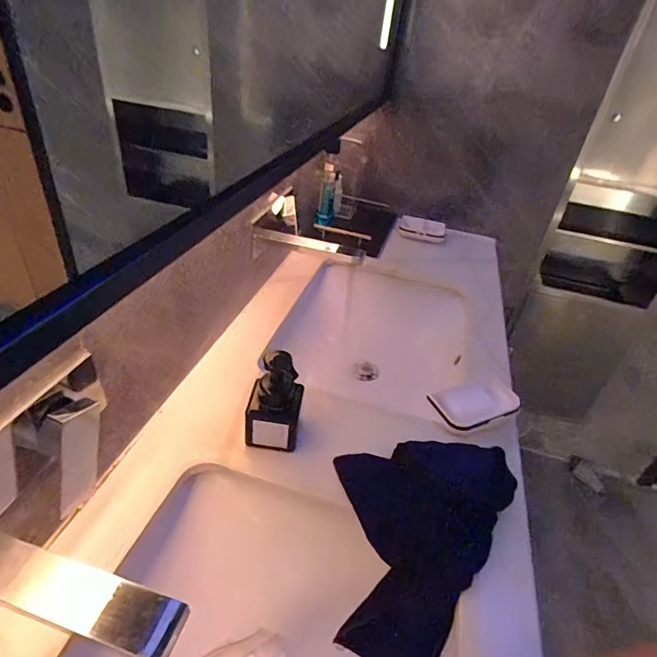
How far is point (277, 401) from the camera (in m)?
0.52
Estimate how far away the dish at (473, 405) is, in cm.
65.6
